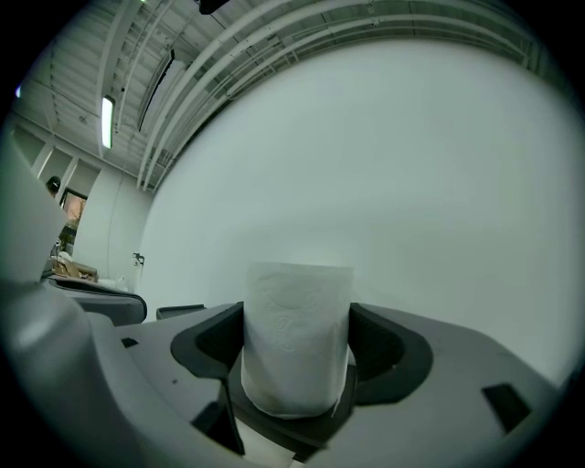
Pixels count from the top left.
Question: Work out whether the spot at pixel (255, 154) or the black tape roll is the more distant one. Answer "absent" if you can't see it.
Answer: absent

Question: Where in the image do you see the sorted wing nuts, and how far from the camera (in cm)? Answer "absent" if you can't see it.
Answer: absent

